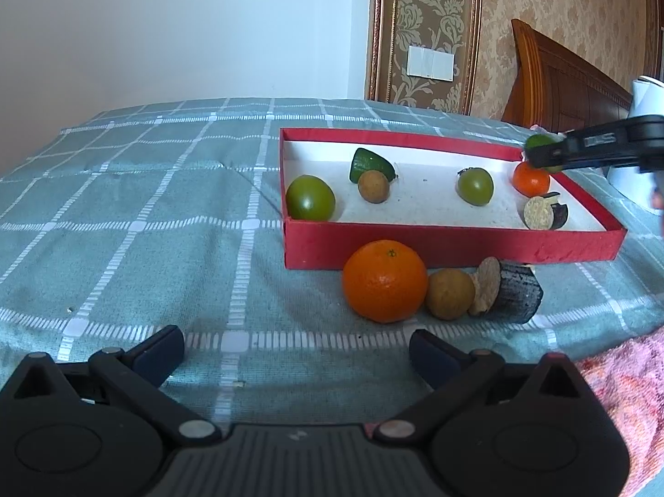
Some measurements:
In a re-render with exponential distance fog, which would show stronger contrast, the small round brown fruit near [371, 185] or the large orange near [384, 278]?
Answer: the large orange
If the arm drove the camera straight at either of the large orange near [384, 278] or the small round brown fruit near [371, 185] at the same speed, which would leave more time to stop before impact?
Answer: the small round brown fruit
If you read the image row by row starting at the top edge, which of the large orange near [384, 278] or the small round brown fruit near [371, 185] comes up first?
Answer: the small round brown fruit
